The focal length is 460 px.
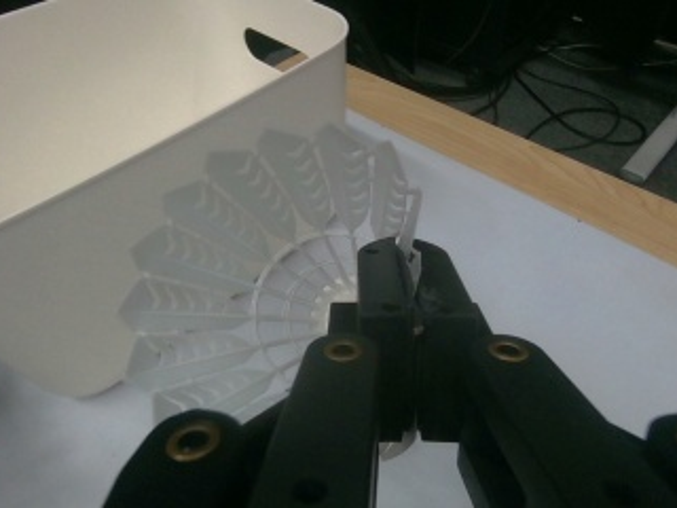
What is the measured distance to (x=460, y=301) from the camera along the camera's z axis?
8.4 centimetres

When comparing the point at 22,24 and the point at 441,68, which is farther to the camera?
the point at 441,68

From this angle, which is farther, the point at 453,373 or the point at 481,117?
the point at 481,117

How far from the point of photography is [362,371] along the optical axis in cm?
6.7

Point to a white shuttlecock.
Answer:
(254,286)

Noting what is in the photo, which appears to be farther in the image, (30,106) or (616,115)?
(616,115)

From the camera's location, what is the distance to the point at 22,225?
17.9 centimetres

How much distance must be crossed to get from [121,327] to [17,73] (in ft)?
0.63

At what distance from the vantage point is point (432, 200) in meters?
0.38

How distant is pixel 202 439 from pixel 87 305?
19.7 cm

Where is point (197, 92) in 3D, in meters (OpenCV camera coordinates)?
(-0.123, -0.142, 0.406)

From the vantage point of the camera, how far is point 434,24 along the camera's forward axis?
1454 millimetres

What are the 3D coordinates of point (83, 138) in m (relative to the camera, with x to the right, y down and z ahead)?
(-0.197, -0.089, 0.360)

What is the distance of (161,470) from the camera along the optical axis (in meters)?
0.05

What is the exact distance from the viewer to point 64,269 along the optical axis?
20.5 centimetres

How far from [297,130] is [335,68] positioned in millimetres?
41

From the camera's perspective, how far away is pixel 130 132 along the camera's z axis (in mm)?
384

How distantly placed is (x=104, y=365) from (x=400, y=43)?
1421 millimetres
